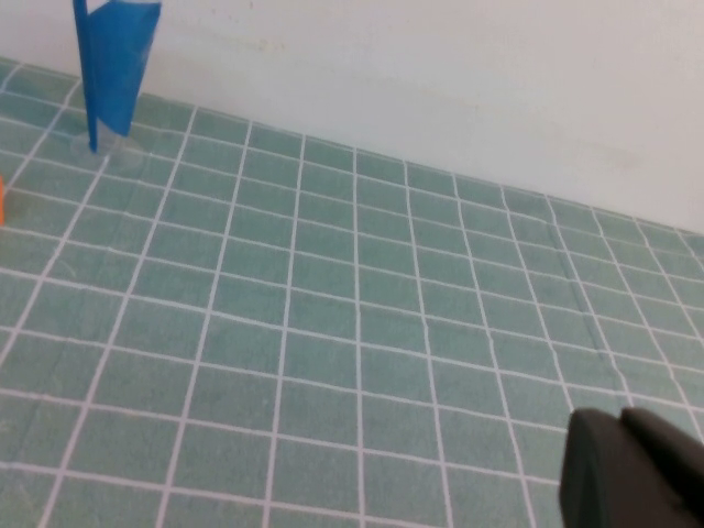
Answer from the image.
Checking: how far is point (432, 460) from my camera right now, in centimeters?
37.0 cm
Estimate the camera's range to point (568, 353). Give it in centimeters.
47.3 cm
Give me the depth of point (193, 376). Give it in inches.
14.3 in
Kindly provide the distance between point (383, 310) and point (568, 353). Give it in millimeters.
138 mm
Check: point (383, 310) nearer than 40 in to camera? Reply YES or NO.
YES
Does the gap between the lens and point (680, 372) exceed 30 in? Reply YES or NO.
NO
